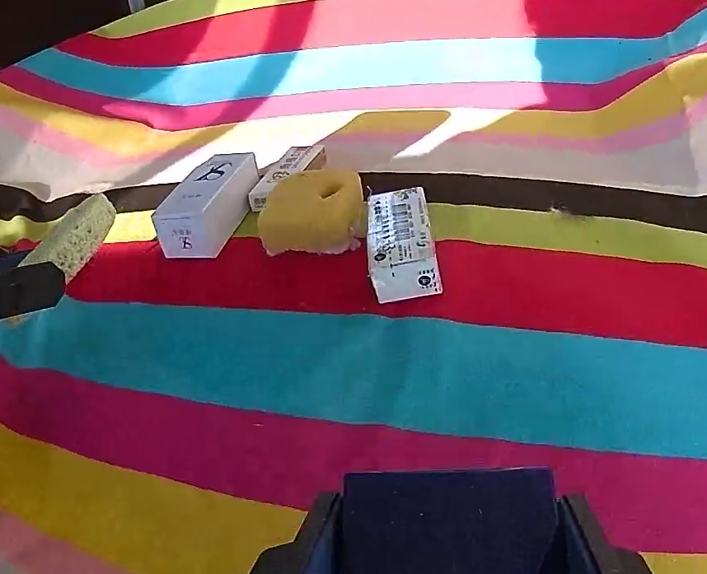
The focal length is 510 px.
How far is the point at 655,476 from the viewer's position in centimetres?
15.7

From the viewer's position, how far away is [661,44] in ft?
1.258

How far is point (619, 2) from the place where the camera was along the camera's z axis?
0.412 meters

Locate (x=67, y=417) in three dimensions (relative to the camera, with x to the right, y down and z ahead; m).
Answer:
(-0.159, 0.062, 0.238)

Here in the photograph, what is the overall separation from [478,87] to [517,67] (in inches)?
1.80

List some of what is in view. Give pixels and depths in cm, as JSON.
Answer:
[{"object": "dark navy box", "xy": [449, 542], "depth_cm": 9.4}]

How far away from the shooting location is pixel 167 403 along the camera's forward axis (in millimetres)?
232

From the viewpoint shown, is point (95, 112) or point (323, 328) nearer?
point (323, 328)

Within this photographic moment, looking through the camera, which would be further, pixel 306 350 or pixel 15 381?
pixel 15 381

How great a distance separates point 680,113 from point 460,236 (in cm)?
21.8

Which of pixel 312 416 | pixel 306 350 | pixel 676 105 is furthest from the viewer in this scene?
pixel 676 105

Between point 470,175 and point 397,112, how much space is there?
0.146 m

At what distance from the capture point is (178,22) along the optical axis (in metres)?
0.566

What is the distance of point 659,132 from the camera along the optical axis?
1.089ft

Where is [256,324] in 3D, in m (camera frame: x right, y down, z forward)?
(-0.051, 0.019, 0.262)

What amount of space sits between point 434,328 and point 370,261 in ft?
0.146

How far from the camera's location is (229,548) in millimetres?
170

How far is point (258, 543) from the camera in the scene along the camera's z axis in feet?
0.557
